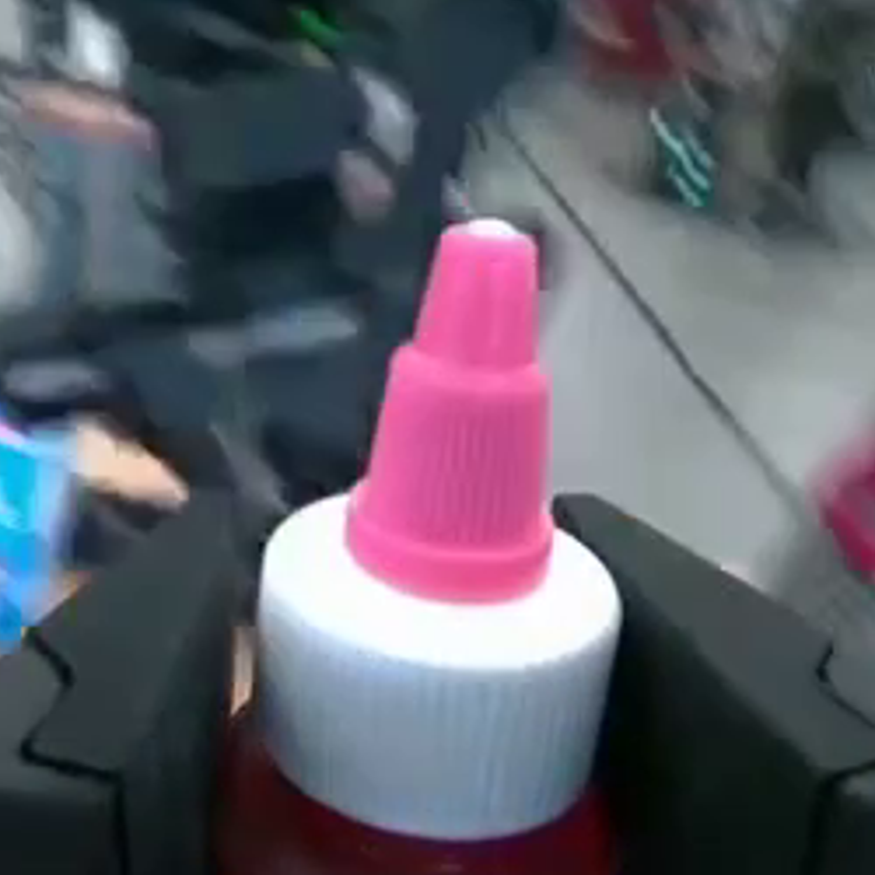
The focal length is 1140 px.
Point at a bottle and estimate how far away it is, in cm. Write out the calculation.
Pixel: (414, 831)
Endpoints: (261, 604), (618, 609)
Size in pixels = sqrt((618 - 261)**2 + (609 - 604)**2) = 357 px
Actual size ~ 2.6 cm
Depth = focal length * actual size / size in pixels = 1140 * 2.6 / 357 = 8.3 cm
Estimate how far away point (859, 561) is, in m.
0.576
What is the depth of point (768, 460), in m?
3.293
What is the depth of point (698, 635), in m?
0.076
